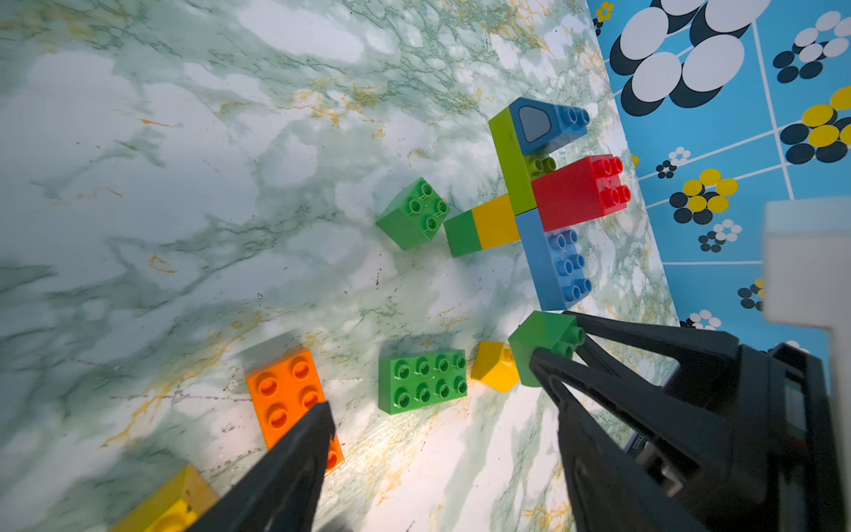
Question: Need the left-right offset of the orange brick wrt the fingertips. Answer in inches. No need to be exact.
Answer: left: 3 inches

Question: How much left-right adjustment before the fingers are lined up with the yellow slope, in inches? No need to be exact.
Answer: right: 2 inches

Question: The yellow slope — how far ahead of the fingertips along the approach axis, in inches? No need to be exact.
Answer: 4 inches

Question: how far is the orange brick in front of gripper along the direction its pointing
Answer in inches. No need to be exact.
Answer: 2 inches

